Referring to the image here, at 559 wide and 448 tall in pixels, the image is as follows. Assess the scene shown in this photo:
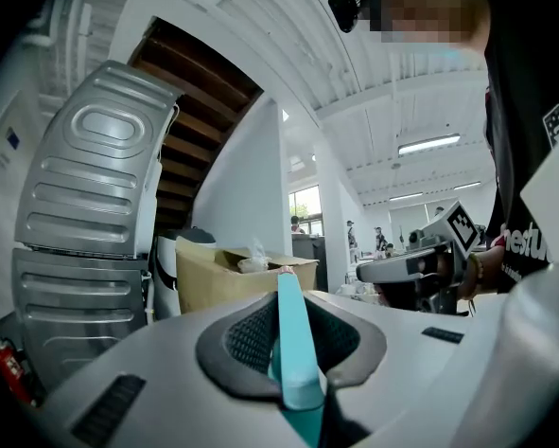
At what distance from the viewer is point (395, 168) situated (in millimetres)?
2165

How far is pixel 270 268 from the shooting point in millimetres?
651

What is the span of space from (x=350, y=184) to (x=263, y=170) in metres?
2.98

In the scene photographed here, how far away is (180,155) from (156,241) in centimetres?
96.5

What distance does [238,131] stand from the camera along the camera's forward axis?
1.60m

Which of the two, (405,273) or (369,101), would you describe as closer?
(405,273)

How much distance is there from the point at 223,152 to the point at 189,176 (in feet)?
1.85

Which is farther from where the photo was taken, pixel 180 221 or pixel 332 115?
pixel 180 221

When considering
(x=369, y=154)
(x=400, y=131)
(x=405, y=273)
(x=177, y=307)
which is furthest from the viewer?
(x=369, y=154)

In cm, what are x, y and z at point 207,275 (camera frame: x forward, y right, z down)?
(42.3, -23.4, 16.6)

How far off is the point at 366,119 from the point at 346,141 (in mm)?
554

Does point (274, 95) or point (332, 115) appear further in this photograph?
point (332, 115)

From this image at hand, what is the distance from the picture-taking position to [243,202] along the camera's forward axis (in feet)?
4.31

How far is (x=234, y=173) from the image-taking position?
1497mm

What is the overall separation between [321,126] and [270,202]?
1379 mm

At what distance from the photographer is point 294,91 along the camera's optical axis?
1129 millimetres

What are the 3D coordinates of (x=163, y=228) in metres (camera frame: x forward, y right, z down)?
(1.853, -1.786, 0.072)

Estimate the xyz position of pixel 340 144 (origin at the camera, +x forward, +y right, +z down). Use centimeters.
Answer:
(224.5, 109.6, -143.3)

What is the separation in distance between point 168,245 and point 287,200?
101.2 centimetres

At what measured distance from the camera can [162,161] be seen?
1275 millimetres

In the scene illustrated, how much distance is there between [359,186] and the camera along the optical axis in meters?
3.98

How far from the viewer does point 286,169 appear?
3.744ft

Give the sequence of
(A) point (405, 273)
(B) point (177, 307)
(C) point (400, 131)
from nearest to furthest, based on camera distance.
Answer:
(A) point (405, 273), (B) point (177, 307), (C) point (400, 131)
